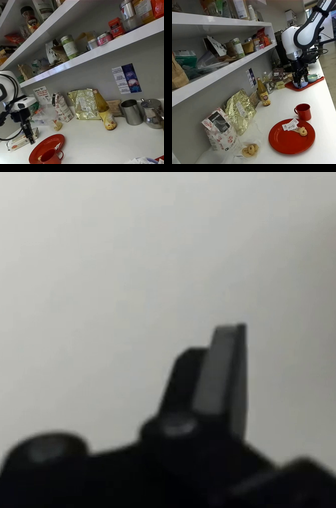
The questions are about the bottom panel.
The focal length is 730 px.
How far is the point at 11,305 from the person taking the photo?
0.413 m

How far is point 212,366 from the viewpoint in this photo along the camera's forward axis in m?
0.141

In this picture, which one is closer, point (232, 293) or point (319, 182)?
point (319, 182)

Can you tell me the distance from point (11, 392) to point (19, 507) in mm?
334

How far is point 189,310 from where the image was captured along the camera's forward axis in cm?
39.6

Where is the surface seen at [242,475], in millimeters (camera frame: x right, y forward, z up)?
(11, 104, -19)

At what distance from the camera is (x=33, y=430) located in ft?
1.435

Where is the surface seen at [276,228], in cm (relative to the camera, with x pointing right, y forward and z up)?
(5.6, 37.3, 5.8)

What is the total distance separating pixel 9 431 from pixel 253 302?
0.158 m

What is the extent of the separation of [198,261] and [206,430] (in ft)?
0.897

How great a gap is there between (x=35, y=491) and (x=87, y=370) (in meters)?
0.313

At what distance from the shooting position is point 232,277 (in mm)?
385

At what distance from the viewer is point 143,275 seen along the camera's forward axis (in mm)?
394

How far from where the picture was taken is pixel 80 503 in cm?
10.4

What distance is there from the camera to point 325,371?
1.293 ft

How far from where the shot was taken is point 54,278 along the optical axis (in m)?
0.404

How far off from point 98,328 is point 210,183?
0.101 meters

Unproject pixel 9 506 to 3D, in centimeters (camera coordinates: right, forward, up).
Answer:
(-2.0, 10.5, -2.2)
